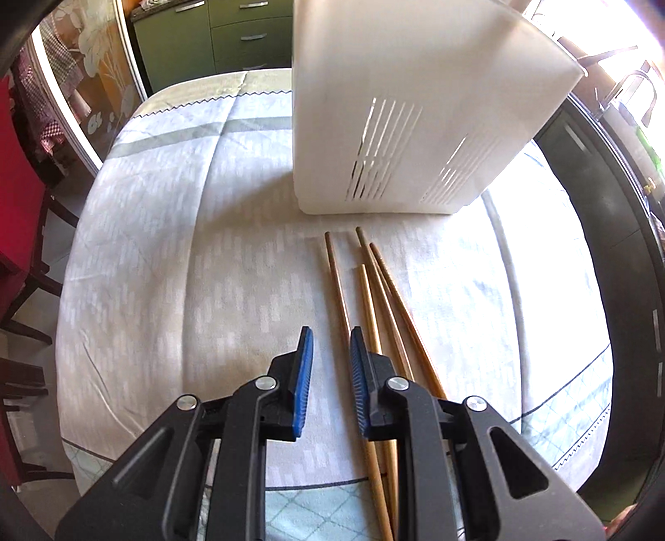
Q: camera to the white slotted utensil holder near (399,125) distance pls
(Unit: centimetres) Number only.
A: 10.0
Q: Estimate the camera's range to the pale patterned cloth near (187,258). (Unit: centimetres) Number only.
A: 15.2
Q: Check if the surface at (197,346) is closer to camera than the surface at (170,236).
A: Yes
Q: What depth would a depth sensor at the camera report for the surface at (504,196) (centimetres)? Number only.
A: 21.0
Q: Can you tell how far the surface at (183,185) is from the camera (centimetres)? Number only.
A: 17.2
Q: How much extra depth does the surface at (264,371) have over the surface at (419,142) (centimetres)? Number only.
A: 2.5
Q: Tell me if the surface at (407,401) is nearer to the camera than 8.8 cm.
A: Yes
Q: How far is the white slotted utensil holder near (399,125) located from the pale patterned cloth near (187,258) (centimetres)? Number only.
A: 14.9
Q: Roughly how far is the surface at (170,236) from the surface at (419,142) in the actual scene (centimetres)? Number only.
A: 17.0
